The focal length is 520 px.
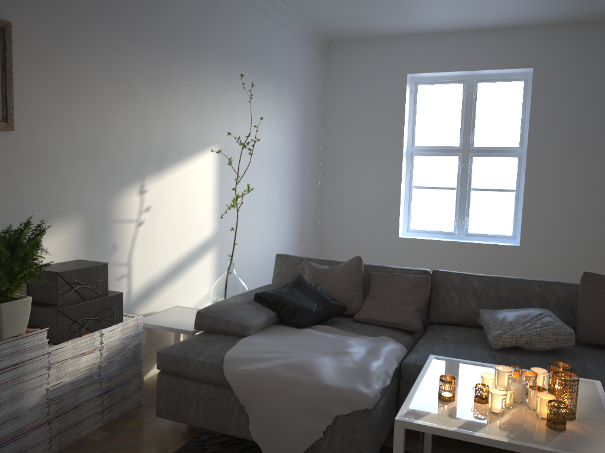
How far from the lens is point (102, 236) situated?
290 centimetres

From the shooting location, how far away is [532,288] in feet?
10.00

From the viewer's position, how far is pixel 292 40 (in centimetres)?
498

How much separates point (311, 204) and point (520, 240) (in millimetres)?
2163

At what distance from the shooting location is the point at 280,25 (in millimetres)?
4742

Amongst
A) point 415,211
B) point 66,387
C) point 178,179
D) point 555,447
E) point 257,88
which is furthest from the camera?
point 415,211

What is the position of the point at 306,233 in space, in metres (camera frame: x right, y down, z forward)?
(0.05, -0.01, 5.68)

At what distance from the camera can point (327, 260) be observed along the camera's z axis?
3558 mm

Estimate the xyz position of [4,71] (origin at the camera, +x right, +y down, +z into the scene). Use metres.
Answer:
(-1.29, -0.71, 2.27)

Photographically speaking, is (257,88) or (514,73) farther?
(514,73)

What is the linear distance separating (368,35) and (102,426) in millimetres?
4468

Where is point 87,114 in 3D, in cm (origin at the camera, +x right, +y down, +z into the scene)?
(-112, -63, 274)

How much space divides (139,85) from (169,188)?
673mm

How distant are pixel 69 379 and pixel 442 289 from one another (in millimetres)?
2124

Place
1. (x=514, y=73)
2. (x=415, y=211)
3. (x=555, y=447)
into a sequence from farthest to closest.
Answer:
(x=415, y=211)
(x=514, y=73)
(x=555, y=447)

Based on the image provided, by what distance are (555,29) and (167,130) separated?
378 cm

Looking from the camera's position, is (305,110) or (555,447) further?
(305,110)

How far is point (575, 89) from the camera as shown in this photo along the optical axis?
16.0 ft

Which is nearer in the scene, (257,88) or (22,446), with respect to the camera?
(22,446)

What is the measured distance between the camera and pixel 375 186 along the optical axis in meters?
5.67

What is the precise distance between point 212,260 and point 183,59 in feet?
4.74

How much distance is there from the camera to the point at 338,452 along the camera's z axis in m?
2.19

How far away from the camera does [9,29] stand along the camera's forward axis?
7.46ft
